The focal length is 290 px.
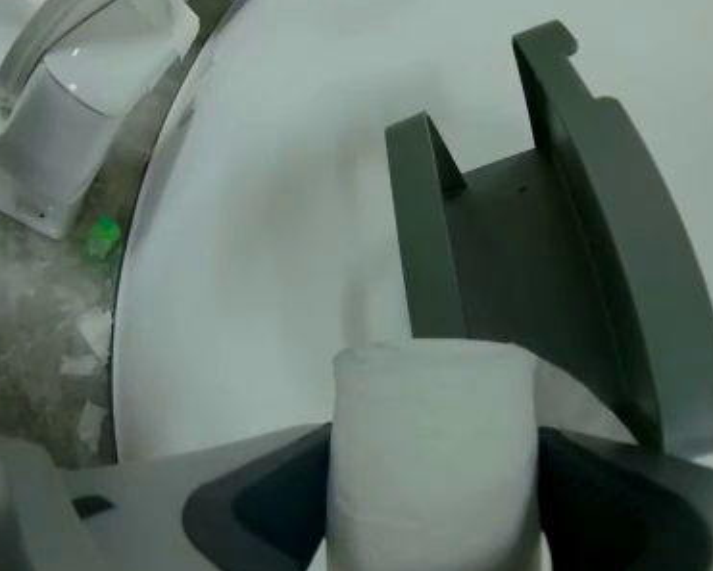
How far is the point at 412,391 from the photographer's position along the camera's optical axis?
7.1cm

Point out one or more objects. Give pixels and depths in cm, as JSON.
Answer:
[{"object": "full white toilet paper roll", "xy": [431, 516], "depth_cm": 6.0}]

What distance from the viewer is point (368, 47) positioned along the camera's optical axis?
302 millimetres

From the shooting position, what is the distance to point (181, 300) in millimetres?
395

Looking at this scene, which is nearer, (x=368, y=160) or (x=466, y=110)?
(x=466, y=110)

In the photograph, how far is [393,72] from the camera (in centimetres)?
26.2

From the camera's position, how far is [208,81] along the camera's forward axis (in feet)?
2.142

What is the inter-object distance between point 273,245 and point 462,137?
0.203 metres

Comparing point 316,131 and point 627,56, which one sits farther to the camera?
point 316,131

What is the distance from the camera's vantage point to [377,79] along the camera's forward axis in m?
0.271

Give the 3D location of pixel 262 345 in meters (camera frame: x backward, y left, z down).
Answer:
(-0.279, 0.091, 0.056)

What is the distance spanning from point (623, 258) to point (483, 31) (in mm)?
292

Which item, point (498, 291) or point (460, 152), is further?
point (460, 152)

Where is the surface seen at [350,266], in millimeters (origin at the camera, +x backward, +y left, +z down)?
(-233, 5, -15)

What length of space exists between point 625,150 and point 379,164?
20.3cm

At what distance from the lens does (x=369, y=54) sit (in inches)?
11.56

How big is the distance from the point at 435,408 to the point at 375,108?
28.0 cm

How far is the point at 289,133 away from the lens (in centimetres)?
33.4
